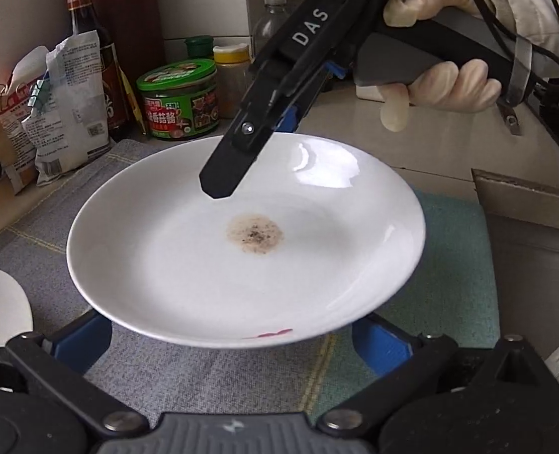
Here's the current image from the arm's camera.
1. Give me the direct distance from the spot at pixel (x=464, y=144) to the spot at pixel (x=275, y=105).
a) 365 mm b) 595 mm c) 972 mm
a
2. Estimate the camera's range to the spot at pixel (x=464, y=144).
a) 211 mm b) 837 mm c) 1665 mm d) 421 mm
d
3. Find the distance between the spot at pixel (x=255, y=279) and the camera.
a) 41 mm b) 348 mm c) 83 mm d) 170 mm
d
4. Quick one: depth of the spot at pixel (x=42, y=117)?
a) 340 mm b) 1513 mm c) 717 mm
a
